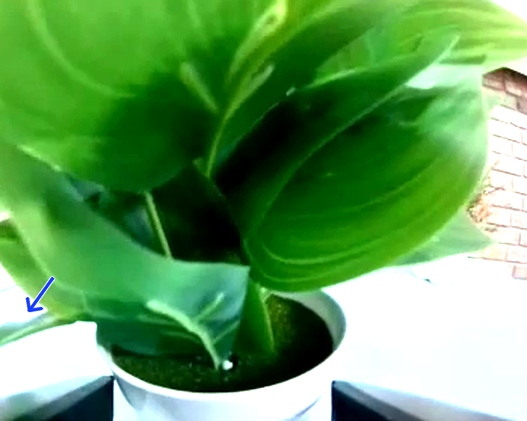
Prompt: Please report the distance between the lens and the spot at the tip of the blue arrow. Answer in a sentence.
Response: Seen from the camera, the spot at the tip of the blue arrow lies at a depth of 9.0 inches.

